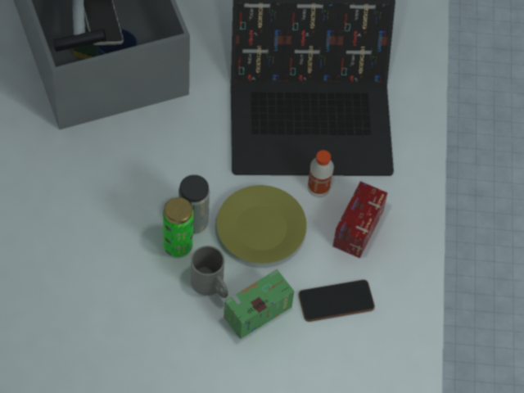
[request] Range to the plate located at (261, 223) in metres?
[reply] 3.30 m.
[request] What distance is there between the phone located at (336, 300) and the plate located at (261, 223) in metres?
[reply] 0.24 m.
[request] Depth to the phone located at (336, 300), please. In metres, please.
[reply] 3.21 m.
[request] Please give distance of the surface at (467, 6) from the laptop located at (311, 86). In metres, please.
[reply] 1.48 m.
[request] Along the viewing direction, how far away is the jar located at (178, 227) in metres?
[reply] 3.14 m.
